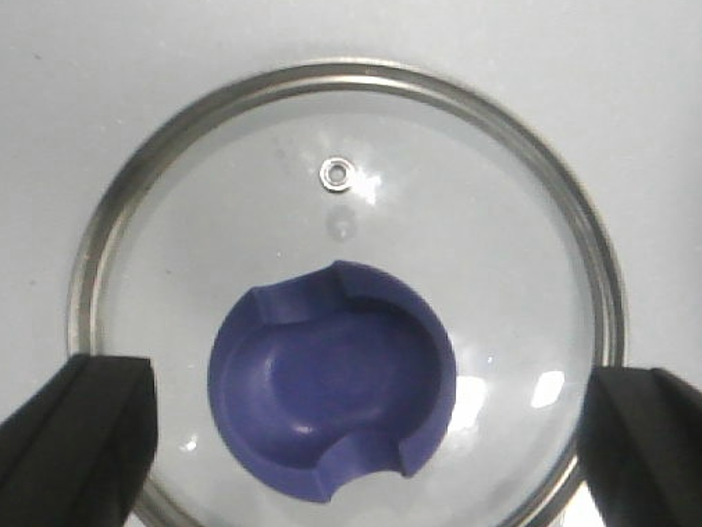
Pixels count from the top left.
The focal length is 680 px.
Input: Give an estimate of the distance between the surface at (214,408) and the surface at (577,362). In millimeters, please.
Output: 119 millimeters
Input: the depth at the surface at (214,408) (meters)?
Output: 0.166 meters
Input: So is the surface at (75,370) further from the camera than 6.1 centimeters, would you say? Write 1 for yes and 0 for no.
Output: 1
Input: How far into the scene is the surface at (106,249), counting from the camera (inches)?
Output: 8.8 inches
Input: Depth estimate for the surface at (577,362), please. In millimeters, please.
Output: 220 millimeters
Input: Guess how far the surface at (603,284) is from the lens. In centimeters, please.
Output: 21.1 centimeters
